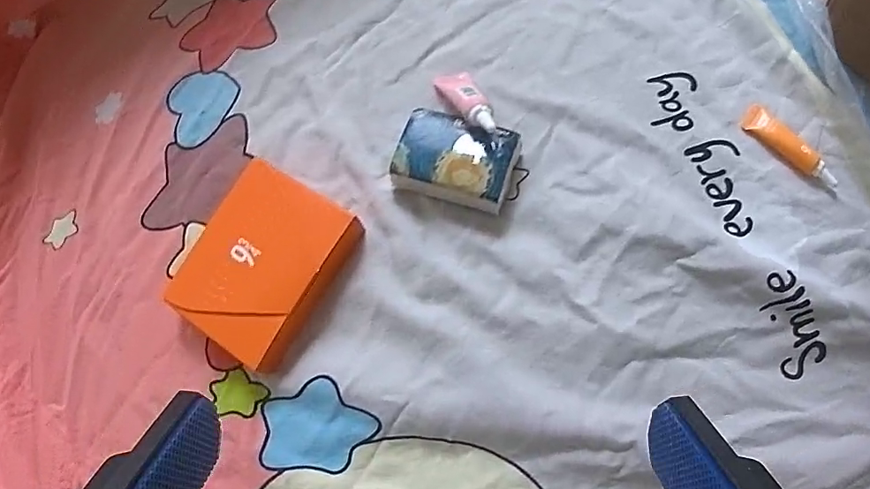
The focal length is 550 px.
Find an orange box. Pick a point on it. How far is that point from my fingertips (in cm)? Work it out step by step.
Where the fingertips would meet: pixel (432, 388), depth ≈ 13.1 cm
Orange box: pixel (275, 242), depth ≈ 29.0 cm
Forward = object depth − fingertip depth = 29.0 − 13.1 = 15.9 cm
Right of the fingertips ≈ -8.6 cm
Down from the fingertips ≈ -3.7 cm
Distance = √(forward² + right² + down²) = √(15.9² + (-8.6)² + (-3.7)²) = 18.5 cm
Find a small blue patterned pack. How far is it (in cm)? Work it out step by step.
Location: (442, 158)
Opposite edges: (397, 144), (514, 175)
Span in pixels = √((514 − 397)² + (175 − 144)²) = 121 px
Actual span ≈ 6.6 cm
Depth = focal length × actual span ÷ span in pixels = 550 × 6.6 ÷ 121 = 30.0 cm
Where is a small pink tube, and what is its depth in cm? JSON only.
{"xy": [456, 90], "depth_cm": 31.0}
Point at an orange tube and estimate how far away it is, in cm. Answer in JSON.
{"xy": [760, 122], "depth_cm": 29.7}
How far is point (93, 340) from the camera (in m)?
0.311
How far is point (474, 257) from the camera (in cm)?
29.7
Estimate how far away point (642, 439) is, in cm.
25.9
